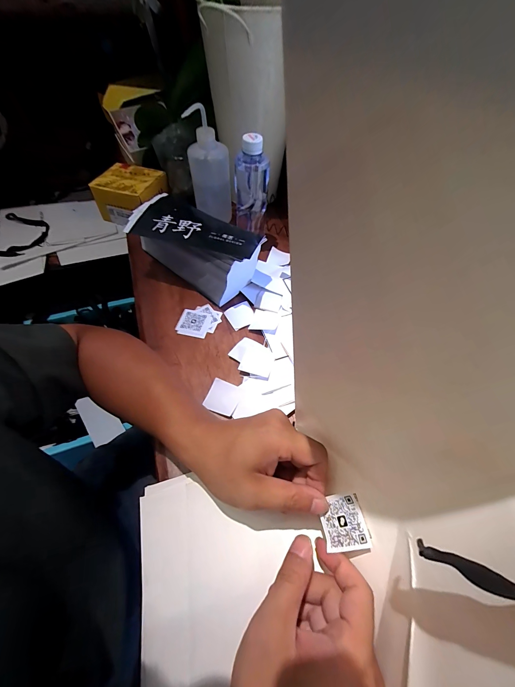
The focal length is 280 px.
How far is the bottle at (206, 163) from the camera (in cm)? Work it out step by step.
Opposite edges: (200, 103), (217, 219)
Physical size: about 20.8 cm
Size in pixels = sqrt((217 - 200)^2 + (219 - 103)^2) = 117 px
Depth = focal length * physical size / size in pixels = 280 * 20.8 / 117 = 49.8 cm
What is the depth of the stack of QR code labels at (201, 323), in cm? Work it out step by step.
Opposite edges: (178, 321), (221, 321)
Physical size: about 7.0 cm
Size in pixels = 221 - 178 = 43 px
Depth = focal length * physical size / size in pixels = 280 * 7.0 / 43 = 45.6 cm
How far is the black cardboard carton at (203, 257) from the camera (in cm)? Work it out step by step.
Opposite edges: (144, 203), (250, 281)
Physical size: about 22.1 cm
Size in pixels = sqrt((250 - 144)^2 + (281 - 203)^2) = 132 px
Depth = focal length * physical size / size in pixels = 280 * 22.1 / 132 = 46.9 cm
